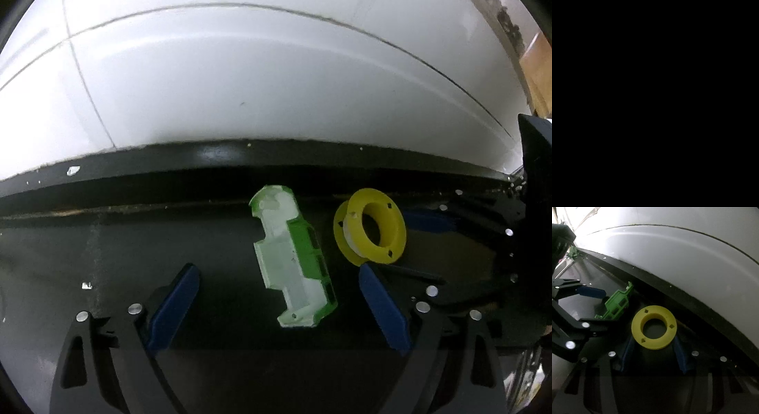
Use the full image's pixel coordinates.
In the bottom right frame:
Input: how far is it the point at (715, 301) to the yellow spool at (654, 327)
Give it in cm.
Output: 8.7 cm
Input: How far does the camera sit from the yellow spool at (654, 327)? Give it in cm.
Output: 13.3 cm
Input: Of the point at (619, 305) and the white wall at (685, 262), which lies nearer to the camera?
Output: the white wall at (685, 262)
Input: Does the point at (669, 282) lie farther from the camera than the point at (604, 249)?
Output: no
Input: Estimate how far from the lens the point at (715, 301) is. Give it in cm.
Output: 9.6 cm
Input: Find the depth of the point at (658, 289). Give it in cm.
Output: 13.2 cm
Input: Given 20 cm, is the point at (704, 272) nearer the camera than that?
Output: yes
